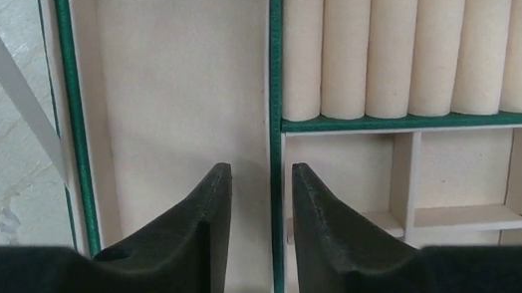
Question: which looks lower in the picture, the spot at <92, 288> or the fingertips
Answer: the spot at <92, 288>

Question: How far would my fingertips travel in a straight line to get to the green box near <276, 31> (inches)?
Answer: ~1.9 inches

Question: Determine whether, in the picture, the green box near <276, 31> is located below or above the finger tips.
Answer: above

